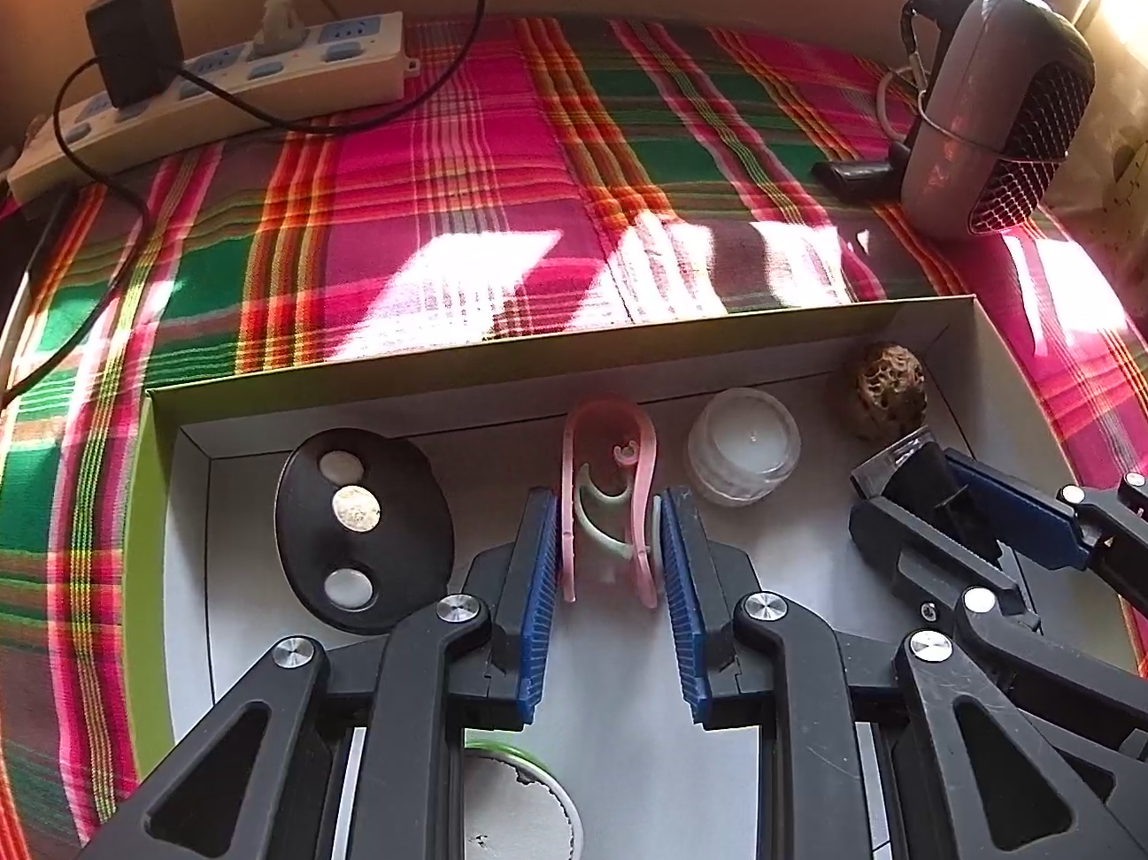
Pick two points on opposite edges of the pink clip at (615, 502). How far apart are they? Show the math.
Actual size ≈ 2.0 cm
Opposite edges: (560, 502), (651, 502)
Size in the image = 651 − 560 = 91 px
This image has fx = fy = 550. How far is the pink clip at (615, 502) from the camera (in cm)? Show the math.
Depth = focal length × actual size / size in the image = 550 × 2.0 / 91 = 12.1 cm
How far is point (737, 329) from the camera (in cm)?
13.2
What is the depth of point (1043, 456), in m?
0.128
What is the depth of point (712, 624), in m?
0.075
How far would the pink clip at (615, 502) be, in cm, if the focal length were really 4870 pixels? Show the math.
Depth = focal length × actual size / size in the image = 4870 × 2.0 / 91 = 107.0 cm
